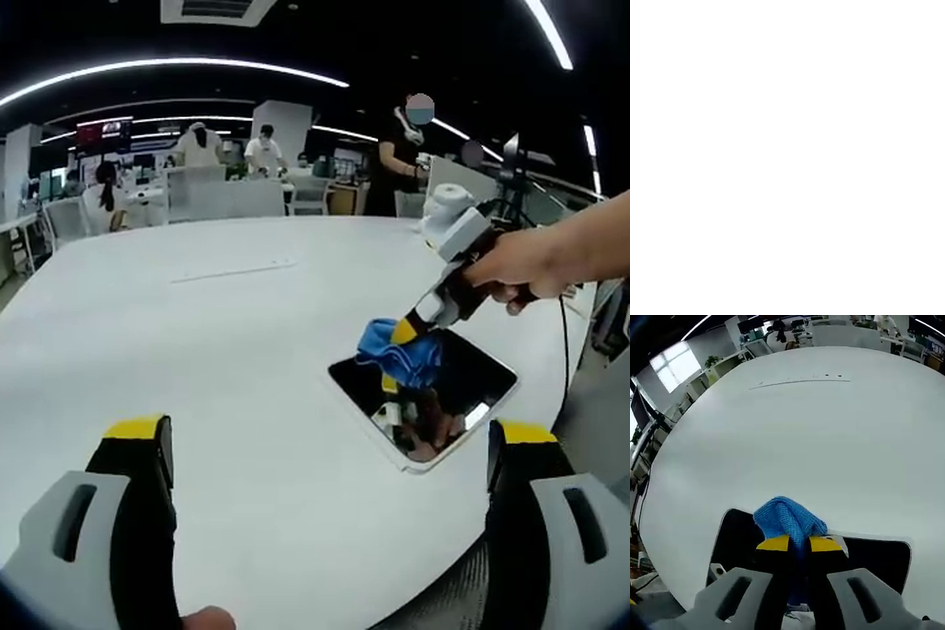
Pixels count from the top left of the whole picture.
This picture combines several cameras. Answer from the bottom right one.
What depth would a depth sensor at the camera report for the white table seen at (823, 426) (centimeters)? Roughly is fine. Number only.
=> 20
Tell me the depth offset from the bunched blue cleaning cloth seen at (788, 519) to the thin line marking seen at (797, 381). Answer in centimeters. Roughly is fine. Number only.
=> 20
Of the two, the spot at (709, 496) and the spot at (796, 537), which one is farther back?
=> spot at (709, 496)
hey which is further back, the spot at (682, 439) or the spot at (884, 497)
=> spot at (682, 439)
